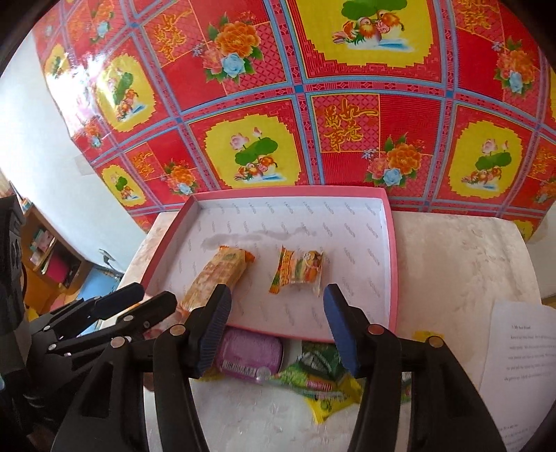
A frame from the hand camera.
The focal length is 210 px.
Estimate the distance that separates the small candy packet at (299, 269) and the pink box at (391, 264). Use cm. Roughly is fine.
9
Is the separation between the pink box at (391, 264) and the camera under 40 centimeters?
Yep
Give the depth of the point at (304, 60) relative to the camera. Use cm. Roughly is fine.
14
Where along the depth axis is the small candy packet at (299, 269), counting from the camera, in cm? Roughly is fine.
20
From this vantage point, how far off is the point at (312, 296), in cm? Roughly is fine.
20
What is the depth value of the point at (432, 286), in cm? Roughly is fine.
17
